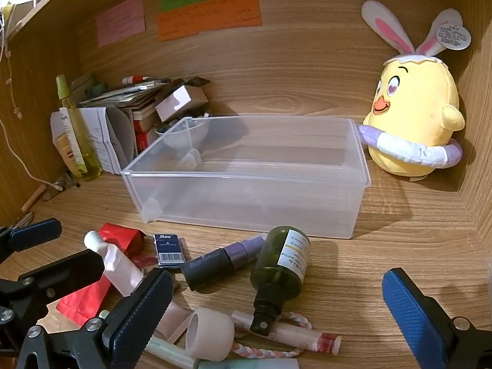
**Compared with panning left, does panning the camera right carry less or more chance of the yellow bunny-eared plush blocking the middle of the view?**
more

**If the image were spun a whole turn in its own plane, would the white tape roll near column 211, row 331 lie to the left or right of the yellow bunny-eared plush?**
left

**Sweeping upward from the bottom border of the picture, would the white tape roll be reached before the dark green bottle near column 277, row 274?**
yes

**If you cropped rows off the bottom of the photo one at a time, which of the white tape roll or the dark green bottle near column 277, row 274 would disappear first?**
the white tape roll

